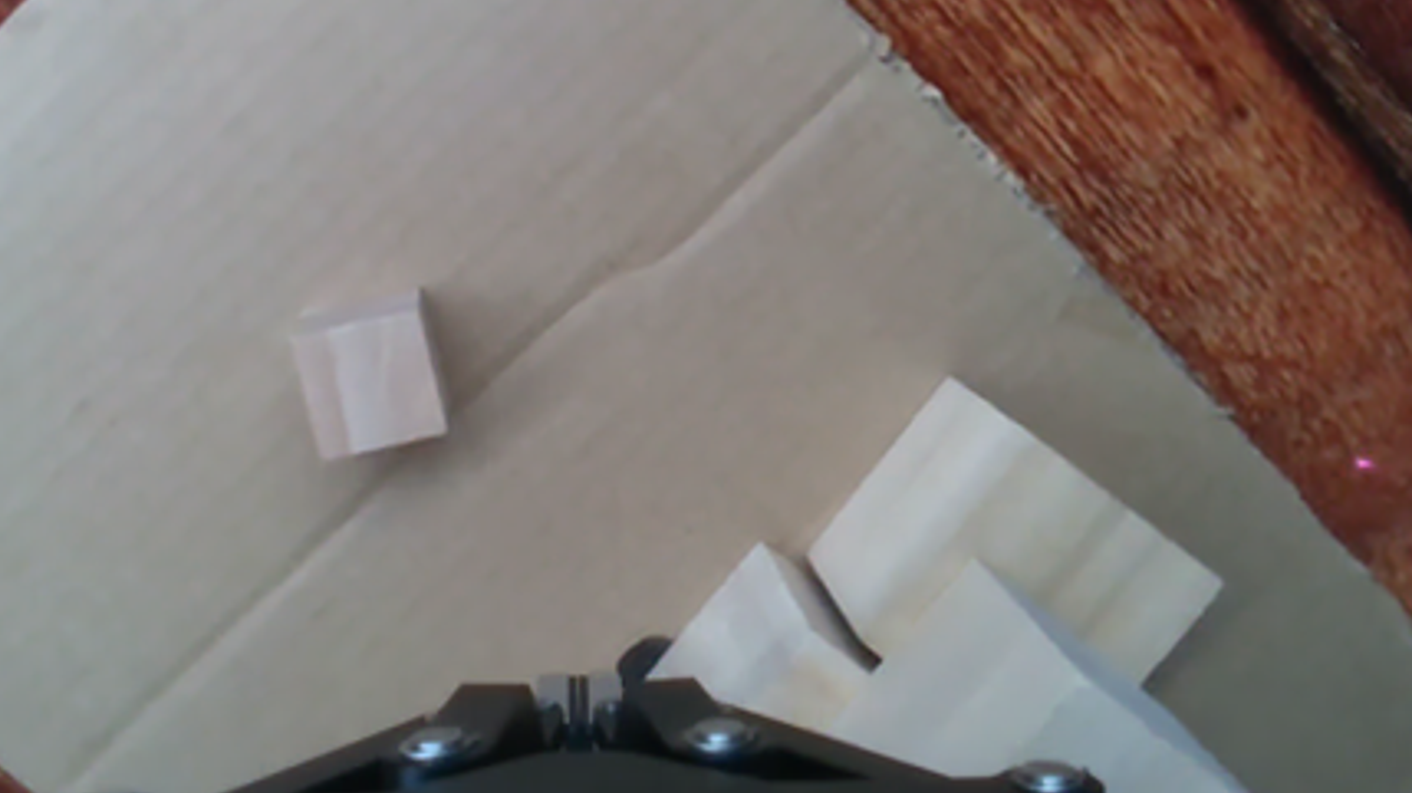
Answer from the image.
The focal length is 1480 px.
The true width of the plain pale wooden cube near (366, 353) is 3 centimetres.
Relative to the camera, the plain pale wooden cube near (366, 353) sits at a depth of 34 centimetres.
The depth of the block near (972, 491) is 34 centimetres.
